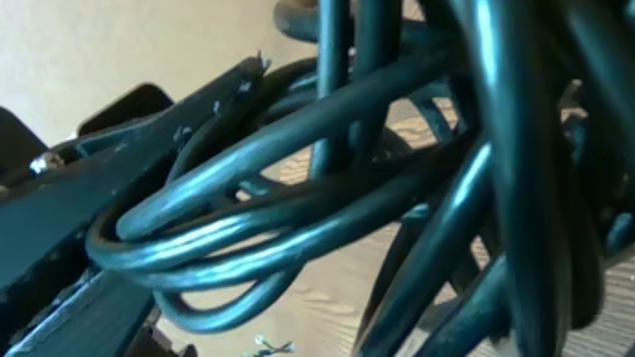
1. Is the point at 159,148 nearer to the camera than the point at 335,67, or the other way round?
point at 335,67
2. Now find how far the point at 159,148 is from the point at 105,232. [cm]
2.1
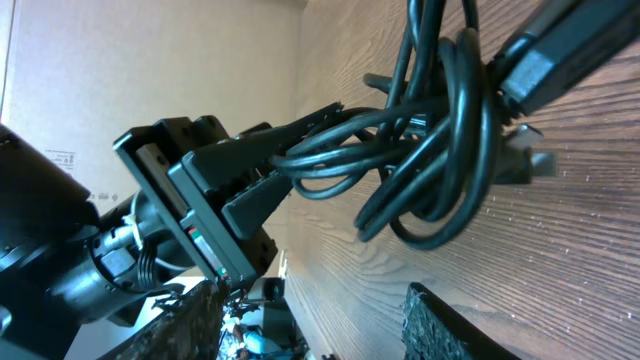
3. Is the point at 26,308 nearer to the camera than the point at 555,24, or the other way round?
point at 555,24
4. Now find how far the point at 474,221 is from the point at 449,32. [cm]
17.4
